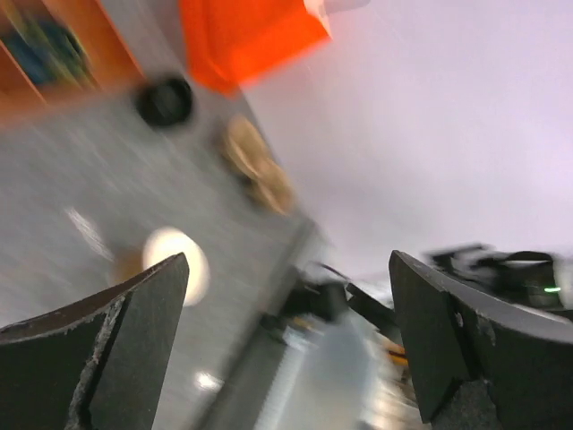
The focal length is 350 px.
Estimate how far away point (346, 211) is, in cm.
99.0
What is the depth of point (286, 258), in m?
0.837
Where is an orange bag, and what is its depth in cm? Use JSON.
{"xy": [237, 39], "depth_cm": 63.7}
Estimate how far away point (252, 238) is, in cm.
74.2
